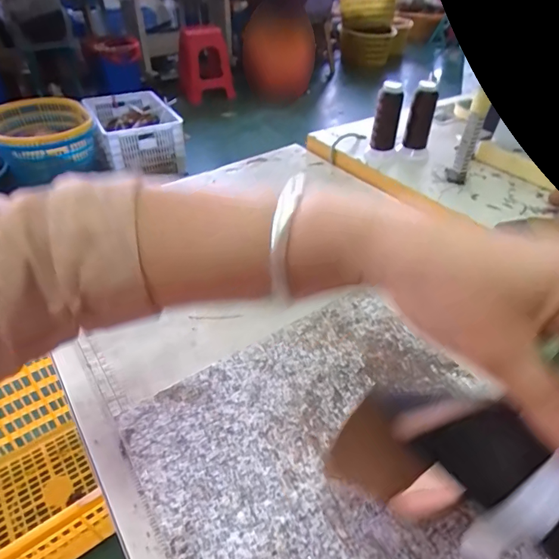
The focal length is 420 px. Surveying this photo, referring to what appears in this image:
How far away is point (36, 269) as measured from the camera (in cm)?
20.6

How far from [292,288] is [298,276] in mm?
11

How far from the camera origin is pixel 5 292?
202 millimetres

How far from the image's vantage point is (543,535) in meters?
0.153

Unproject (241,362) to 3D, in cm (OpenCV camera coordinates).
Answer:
(-3.8, 8.2, 41.3)

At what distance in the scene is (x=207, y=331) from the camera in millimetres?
478

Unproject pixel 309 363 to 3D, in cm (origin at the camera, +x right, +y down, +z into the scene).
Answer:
(3.0, 8.3, 41.2)

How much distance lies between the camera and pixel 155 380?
0.428 metres

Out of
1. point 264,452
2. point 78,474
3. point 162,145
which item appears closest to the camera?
point 264,452

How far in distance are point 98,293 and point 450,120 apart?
974 mm

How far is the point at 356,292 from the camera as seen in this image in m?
0.494

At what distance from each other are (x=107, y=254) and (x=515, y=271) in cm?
17.6

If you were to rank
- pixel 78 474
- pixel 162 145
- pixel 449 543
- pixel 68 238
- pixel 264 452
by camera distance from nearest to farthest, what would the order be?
pixel 68 238 < pixel 449 543 < pixel 264 452 < pixel 78 474 < pixel 162 145

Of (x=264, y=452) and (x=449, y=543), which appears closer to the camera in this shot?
(x=449, y=543)

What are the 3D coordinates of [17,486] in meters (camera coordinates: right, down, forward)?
(-0.643, 0.508, 1.022)

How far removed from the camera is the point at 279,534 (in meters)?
0.299

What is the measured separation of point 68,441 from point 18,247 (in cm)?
109.8

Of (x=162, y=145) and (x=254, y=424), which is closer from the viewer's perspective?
(x=254, y=424)

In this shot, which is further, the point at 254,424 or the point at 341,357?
the point at 341,357

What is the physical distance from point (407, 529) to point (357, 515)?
0.036 m

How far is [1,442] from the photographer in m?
1.058

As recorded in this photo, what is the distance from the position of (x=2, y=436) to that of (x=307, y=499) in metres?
1.060

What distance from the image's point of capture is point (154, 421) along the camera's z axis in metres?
0.366
